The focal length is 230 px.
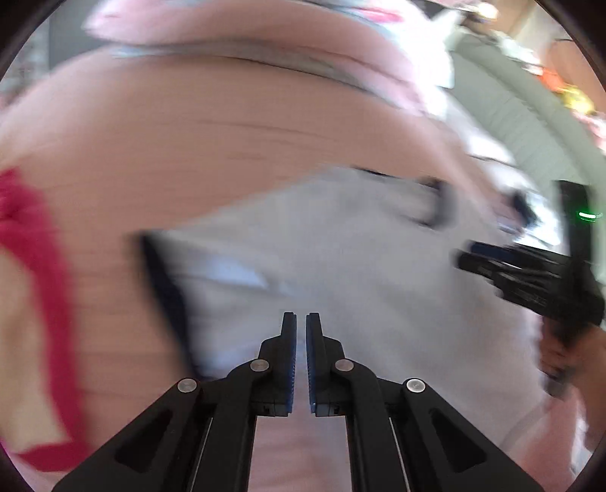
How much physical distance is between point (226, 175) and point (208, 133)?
85 mm

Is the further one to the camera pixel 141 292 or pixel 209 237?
pixel 209 237

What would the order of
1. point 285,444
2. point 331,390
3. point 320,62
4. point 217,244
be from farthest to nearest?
point 320,62 → point 217,244 → point 285,444 → point 331,390

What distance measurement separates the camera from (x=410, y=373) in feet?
0.565

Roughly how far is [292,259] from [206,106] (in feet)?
0.901

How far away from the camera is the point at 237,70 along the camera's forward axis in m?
0.372

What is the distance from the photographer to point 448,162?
1.488 ft

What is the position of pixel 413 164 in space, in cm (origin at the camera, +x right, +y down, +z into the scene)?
(20.6, -17.2, 36.5)

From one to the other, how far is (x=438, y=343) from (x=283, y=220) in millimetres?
199

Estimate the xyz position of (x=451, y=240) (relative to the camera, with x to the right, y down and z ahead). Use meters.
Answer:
(0.222, -0.026, 0.289)

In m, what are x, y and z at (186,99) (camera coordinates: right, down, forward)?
(-0.177, -0.249, 0.272)

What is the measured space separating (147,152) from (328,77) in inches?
20.43

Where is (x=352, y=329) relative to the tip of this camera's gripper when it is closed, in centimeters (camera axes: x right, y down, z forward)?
(4.3, 2.2, 4.7)

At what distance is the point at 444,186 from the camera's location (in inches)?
14.59

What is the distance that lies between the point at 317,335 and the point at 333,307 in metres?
0.088

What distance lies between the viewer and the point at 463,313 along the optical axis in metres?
0.229

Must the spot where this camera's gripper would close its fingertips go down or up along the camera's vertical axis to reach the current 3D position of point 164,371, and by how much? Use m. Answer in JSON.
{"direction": "down", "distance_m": 0.039}

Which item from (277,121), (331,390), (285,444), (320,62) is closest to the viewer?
(331,390)

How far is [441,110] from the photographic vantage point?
67.9 cm

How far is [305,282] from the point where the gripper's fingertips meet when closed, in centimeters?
5.7

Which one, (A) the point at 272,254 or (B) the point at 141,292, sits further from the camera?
(A) the point at 272,254

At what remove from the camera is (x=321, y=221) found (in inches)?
8.79

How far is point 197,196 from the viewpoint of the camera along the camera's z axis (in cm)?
19.4

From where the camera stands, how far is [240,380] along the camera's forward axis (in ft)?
0.216

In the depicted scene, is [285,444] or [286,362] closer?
[286,362]

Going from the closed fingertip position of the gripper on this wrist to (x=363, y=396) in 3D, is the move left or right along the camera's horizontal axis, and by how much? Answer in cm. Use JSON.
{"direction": "right", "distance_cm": 1.9}

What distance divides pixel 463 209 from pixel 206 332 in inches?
17.86
